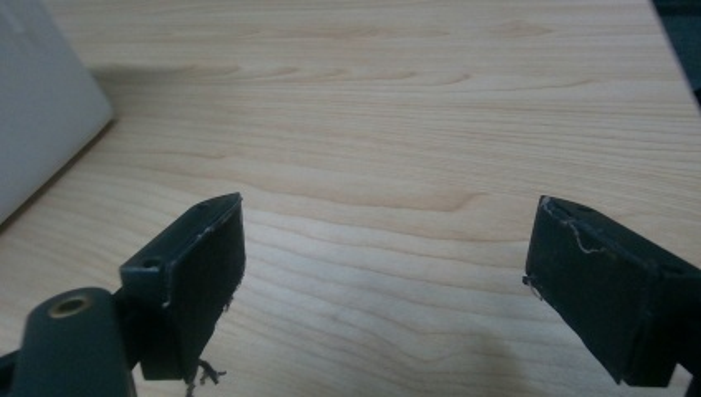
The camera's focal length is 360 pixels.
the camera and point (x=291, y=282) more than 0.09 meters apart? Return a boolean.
true
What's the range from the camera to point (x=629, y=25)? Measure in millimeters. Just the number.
230
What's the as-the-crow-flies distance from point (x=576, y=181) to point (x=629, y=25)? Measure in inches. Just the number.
6.1
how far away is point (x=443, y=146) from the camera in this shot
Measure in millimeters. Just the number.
178
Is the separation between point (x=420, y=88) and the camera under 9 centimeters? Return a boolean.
false
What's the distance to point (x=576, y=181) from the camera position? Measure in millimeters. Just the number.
151
